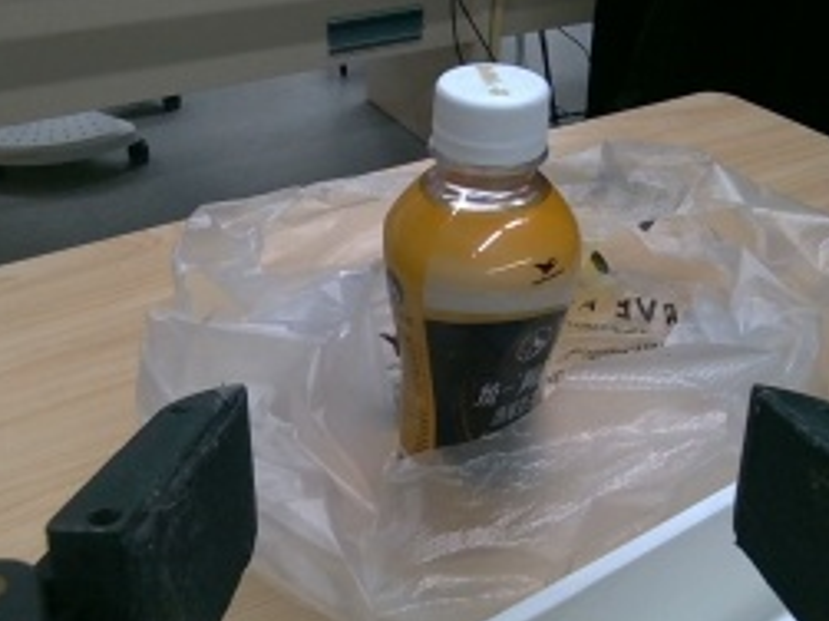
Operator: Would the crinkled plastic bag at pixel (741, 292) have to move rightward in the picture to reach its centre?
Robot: No
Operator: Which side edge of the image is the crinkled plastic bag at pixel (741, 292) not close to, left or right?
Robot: Left
